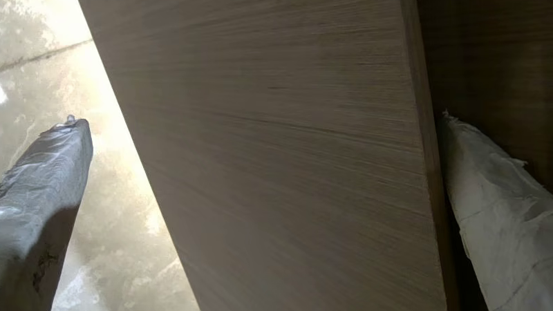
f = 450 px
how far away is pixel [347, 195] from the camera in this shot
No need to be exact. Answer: roughly 14 cm
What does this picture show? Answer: A close view of a brown wood-grain panel between a bright, mottled floor on the left and a dark brown area on the right, with a wrapped gripper finger at each side.
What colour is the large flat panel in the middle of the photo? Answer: Greyish brown
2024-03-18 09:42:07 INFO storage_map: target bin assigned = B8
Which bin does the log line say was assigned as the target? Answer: The assigned target bin is B8.
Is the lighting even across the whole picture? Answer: No, the left side is brightly lit while the right side is in shadow.
